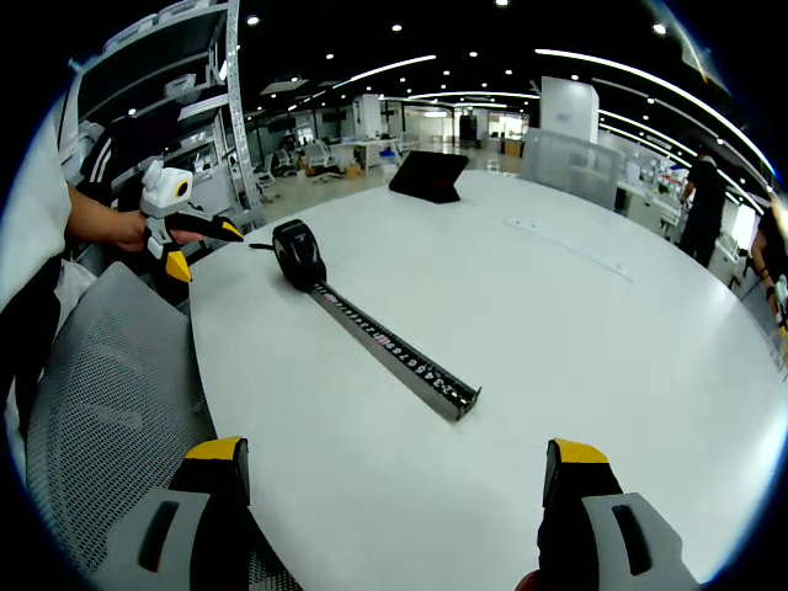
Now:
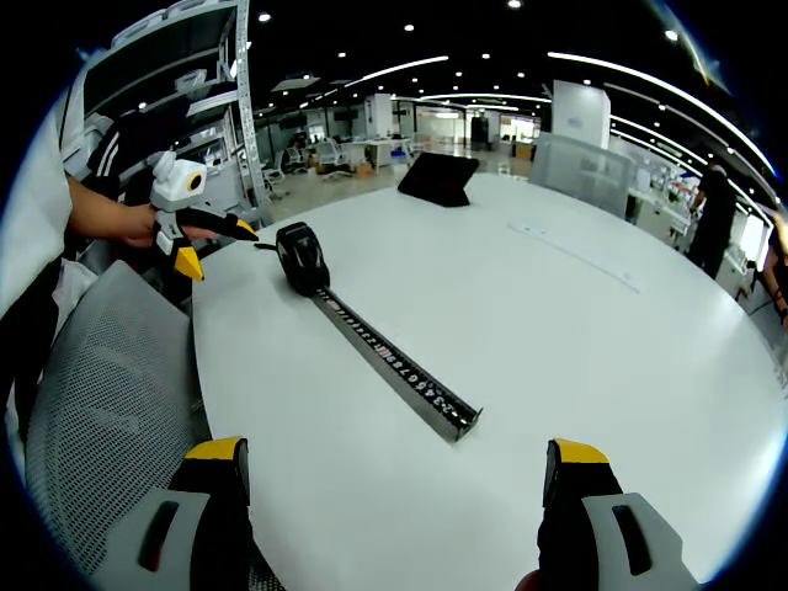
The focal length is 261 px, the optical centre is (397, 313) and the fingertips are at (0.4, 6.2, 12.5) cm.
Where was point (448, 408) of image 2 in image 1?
[448, 389]
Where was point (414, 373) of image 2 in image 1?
[413, 358]
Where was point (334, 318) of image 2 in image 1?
[332, 310]
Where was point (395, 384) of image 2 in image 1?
[396, 369]
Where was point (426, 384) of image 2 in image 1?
[425, 368]
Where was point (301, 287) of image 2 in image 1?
[298, 282]
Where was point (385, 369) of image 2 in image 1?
[385, 356]
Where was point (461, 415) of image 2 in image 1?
[461, 395]
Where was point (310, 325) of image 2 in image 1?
[308, 319]
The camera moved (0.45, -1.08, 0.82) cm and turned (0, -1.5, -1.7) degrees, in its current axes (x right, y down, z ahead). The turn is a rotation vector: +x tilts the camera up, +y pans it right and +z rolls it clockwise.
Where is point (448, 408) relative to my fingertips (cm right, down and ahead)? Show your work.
Same point in image 1: (448, 389)
Lens distortion: too large to triangulate
Estimated depth ≈ 18.6 cm
Right of the camera ≈ 3.9 cm
Down from the camera ≈ 7.2 cm
From the fingertips = (right, down, depth) − fingertips = (3.9, 7.2, 18.6) − (0.4, 6.2, 12.5) = (3.5, 1.0, 6.1) cm
Is that point where the fingertips would close? no
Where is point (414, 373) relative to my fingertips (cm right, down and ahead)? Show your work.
Same point in image 1: (413, 358)
Lens distortion: too large to triangulate
Estimated depth ≈ 21.5 cm
Right of the camera ≈ 1.4 cm
Down from the camera ≈ 5.1 cm
From the fingertips = (right, down, depth) − fingertips = (1.4, 5.1, 21.5) − (0.4, 6.2, 12.5) = (1.0, -1.1, 9.0) cm
Is that point where the fingertips would close? no
